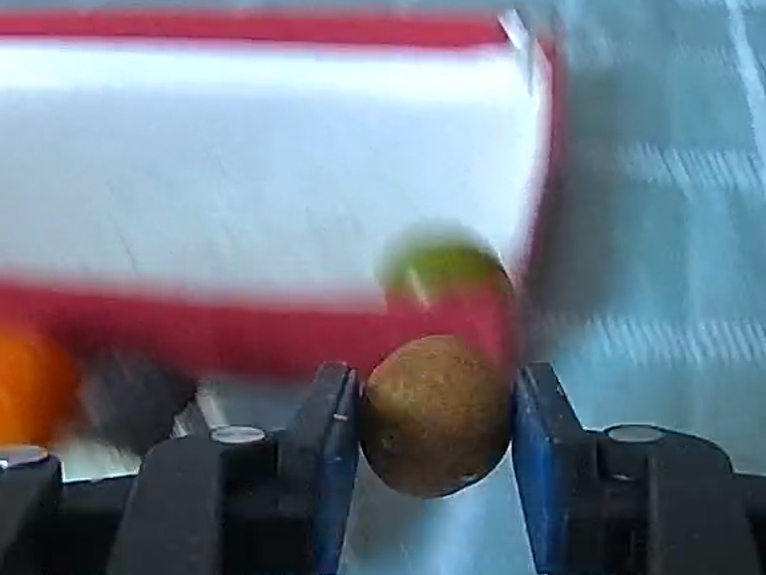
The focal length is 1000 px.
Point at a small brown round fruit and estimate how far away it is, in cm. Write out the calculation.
Position in the image: (431, 402)
Edge pixels: (434, 336), (434, 497)
Size in the image = 497 - 336 = 161 px
Physical size ≈ 2.1 cm
Depth = focal length · physical size / size in the image = 1000 · 2.1 / 161 = 13.0 cm
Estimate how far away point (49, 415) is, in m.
0.217
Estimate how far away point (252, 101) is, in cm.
41.2
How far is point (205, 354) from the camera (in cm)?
25.4
